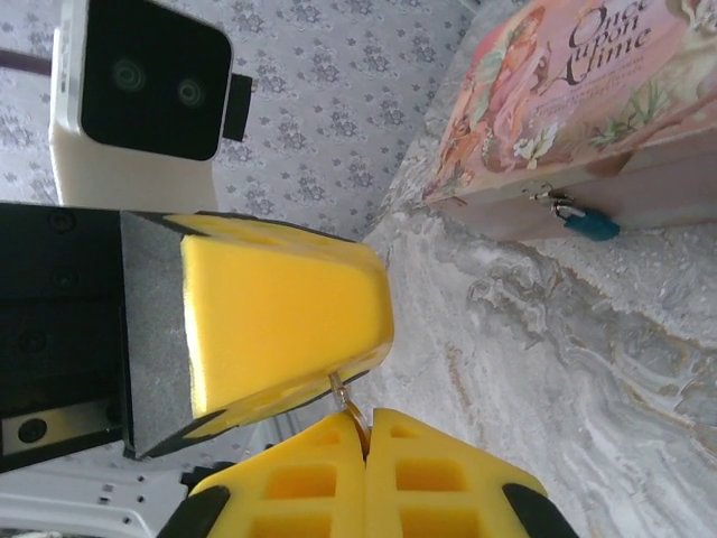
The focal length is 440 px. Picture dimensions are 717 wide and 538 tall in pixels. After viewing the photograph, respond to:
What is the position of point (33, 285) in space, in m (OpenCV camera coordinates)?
(-0.079, 0.004, 0.104)

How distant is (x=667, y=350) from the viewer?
24.4 centimetres

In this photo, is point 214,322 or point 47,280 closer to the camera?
point 214,322

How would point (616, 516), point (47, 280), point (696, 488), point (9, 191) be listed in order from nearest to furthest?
1. point (47, 280)
2. point (696, 488)
3. point (616, 516)
4. point (9, 191)

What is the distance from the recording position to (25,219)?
10.4 cm

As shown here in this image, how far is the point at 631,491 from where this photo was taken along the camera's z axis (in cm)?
23.1

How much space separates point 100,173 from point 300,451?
0.102 meters

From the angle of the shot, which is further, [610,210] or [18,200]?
[18,200]

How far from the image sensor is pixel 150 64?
4.83 inches

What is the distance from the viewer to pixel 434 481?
7.3 cm

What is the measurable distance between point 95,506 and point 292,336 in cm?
40.7

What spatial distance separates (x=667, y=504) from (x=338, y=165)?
60.8cm

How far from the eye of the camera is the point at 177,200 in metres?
0.143

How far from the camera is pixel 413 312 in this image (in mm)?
483

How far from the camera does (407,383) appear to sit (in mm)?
440

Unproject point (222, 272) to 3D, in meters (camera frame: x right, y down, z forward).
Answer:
(-0.025, 0.001, 0.080)

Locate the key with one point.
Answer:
(342, 392)

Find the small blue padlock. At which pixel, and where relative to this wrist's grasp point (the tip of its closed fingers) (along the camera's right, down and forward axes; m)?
[590,224], offset (0.148, -0.064, 0.187)
